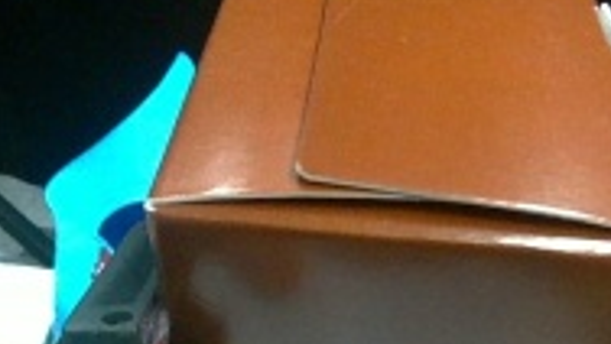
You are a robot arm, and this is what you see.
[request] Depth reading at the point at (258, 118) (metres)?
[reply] 0.080
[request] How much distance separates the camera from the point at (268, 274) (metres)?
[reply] 0.071
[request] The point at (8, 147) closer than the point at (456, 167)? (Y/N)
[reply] N
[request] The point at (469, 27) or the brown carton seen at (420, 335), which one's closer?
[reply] brown carton seen at (420, 335)
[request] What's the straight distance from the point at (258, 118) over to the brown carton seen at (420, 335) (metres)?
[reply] 0.030
